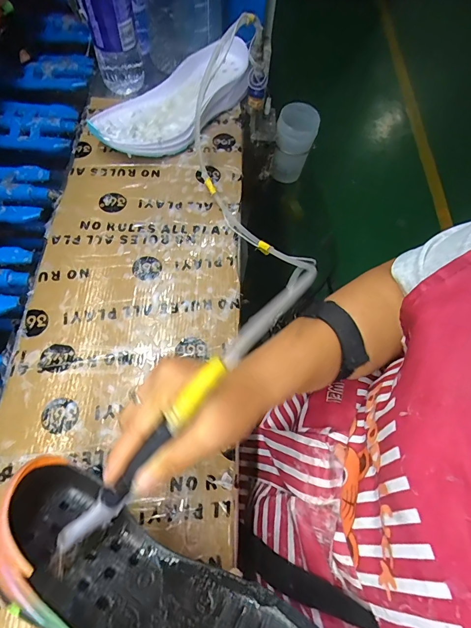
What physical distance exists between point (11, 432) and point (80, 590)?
0.559 feet

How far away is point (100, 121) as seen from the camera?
484mm

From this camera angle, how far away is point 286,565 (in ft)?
1.105

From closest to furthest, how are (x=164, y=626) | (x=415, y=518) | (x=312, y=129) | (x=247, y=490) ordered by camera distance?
1. (x=415, y=518)
2. (x=164, y=626)
3. (x=247, y=490)
4. (x=312, y=129)

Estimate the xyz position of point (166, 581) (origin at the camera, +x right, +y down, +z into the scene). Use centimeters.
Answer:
(-4.8, 18.7, 25.1)

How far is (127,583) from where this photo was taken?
243 mm

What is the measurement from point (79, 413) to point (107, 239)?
8.27 inches

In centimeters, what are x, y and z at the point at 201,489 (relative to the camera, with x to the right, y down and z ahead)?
(-3.1, 16.1, 32.9)

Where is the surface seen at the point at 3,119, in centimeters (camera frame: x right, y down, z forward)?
(-37.0, -31.1, 57.3)

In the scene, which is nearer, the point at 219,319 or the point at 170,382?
the point at 170,382

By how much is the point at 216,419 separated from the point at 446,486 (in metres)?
0.128

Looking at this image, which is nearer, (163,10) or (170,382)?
(170,382)

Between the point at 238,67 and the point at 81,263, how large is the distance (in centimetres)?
38.4

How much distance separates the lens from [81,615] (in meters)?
0.220

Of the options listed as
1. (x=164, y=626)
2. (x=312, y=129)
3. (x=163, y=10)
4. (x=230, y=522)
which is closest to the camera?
(x=164, y=626)

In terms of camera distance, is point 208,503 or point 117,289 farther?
point 117,289

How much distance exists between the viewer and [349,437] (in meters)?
0.320

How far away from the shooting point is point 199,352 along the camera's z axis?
15.27 inches

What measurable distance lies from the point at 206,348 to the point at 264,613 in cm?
22.7

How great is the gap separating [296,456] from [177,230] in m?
0.296

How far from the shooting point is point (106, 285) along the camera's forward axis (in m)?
0.413

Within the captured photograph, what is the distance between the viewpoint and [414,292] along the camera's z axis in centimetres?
25.9

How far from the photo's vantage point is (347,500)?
11.11 inches
